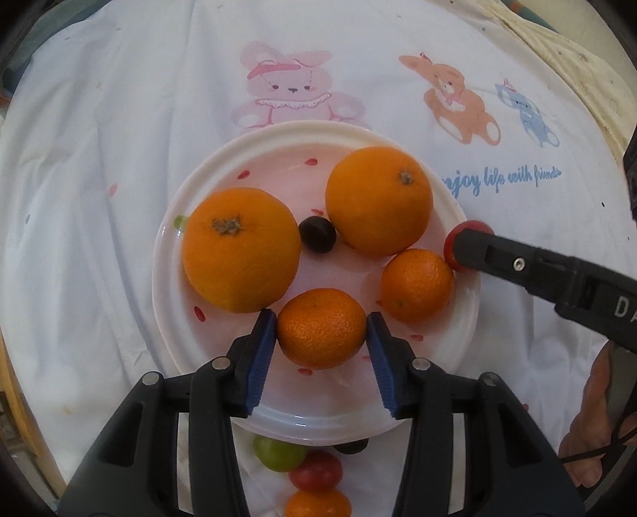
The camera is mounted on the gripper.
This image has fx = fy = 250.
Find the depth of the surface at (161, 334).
4.6 in
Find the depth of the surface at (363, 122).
6.8 in
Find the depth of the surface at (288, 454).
4.0 in
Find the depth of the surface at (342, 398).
4.9 in
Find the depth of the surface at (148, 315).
4.6 in
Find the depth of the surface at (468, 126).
7.3 in
